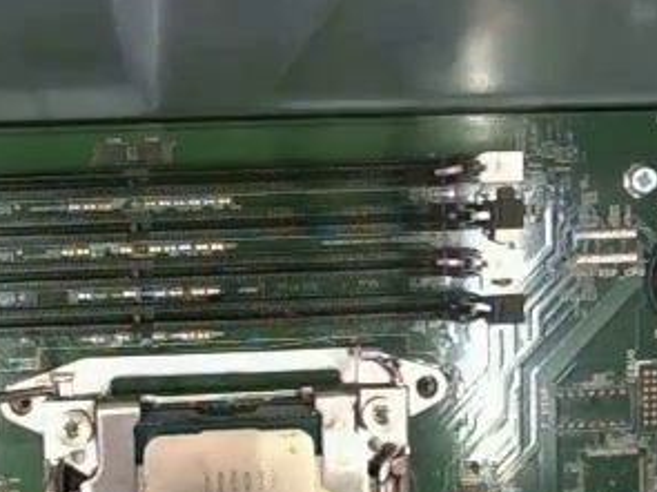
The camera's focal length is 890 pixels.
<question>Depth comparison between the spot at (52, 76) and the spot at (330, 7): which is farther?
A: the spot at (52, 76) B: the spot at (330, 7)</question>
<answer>A: the spot at (52, 76)</answer>
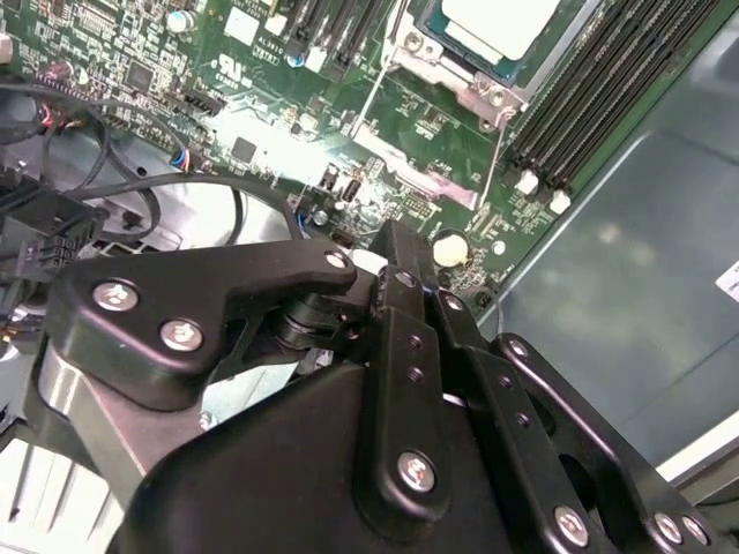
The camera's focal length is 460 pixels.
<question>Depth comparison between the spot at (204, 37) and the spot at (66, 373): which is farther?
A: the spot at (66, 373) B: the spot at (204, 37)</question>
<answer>B: the spot at (204, 37)</answer>
